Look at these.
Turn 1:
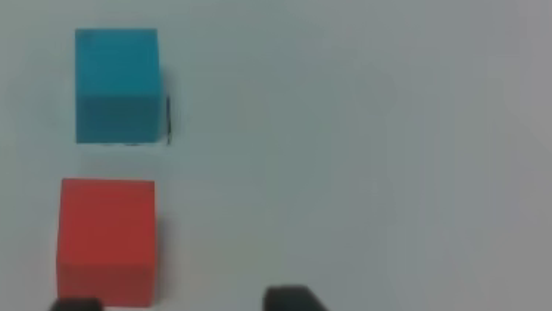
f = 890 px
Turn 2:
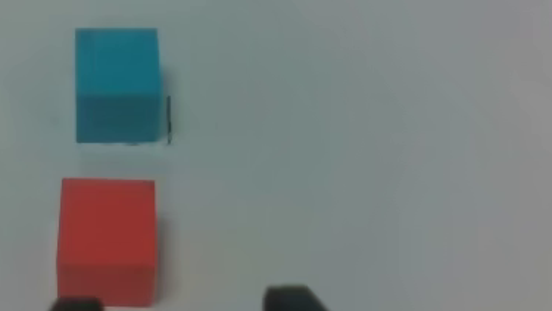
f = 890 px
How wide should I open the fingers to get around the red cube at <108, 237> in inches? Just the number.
1.6
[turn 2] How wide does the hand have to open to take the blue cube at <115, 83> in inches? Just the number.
1.6
